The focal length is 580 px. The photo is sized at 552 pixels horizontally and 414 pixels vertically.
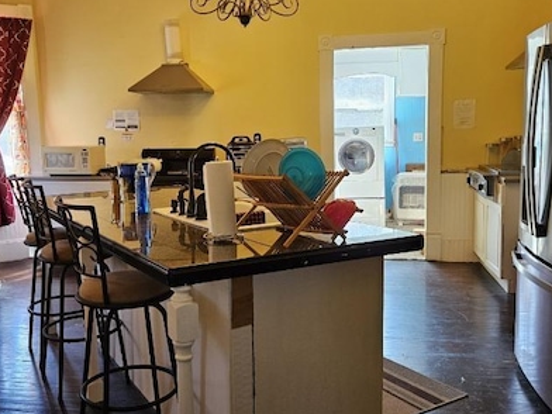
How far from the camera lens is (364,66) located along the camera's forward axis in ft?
25.3

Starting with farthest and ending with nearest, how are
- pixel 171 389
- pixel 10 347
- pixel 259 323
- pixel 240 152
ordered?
pixel 240 152 > pixel 10 347 > pixel 171 389 > pixel 259 323

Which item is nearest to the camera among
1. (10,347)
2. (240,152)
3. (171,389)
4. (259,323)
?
(259,323)

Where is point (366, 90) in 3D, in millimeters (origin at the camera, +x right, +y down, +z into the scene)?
(1201, -1544, 7715)

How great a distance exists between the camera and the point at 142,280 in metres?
2.21

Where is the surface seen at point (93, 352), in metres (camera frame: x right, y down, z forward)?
(-0.85, 0.68, 2.69)

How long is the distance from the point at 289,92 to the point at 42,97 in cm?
245

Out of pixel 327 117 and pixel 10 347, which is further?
pixel 327 117

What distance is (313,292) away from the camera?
6.71 feet

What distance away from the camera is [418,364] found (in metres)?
3.14

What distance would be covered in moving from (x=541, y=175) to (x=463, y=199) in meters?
2.77

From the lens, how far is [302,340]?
6.73ft

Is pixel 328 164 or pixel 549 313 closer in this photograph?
pixel 549 313

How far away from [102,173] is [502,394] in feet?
12.1

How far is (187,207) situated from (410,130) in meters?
5.56

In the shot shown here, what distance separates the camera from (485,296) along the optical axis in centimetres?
430

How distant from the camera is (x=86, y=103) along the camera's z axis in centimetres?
565

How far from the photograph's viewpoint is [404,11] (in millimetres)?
5159

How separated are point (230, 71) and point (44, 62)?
186cm

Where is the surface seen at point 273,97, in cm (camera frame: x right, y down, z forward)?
(-2, -103, 542)

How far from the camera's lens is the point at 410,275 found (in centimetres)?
491

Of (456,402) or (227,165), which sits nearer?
(227,165)

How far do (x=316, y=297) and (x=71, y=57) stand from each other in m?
4.49
